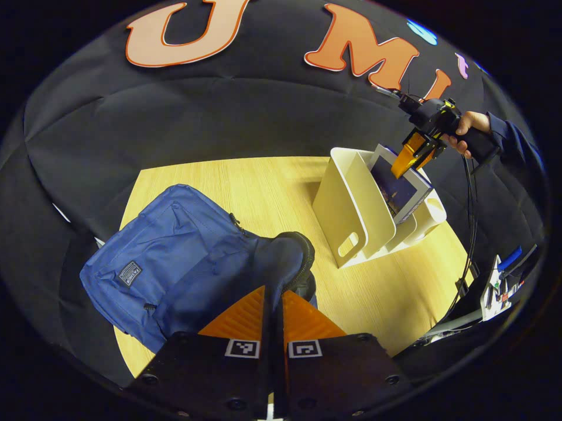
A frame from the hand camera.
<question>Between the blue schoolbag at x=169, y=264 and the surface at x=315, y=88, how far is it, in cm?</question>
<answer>The estimated distance from the blue schoolbag at x=169, y=264 to the surface at x=315, y=88 is 58.3 centimeters.</answer>
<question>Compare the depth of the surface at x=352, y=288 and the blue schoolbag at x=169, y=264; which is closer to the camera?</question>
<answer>Looking at the surface at x=352, y=288 and the blue schoolbag at x=169, y=264, what sits nearer the lens is the blue schoolbag at x=169, y=264.</answer>
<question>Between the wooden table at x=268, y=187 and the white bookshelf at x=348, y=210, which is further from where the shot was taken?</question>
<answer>Between the white bookshelf at x=348, y=210 and the wooden table at x=268, y=187, the object deeper in the scene is the wooden table.</answer>
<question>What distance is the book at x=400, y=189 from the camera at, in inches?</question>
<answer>In camera coordinates, the book at x=400, y=189 has a depth of 13.4 inches.</answer>
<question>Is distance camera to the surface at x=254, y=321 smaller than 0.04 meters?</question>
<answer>Nope.</answer>
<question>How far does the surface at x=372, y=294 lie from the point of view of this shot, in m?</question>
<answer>The surface at x=372, y=294 is at a depth of 0.368 meters.</answer>
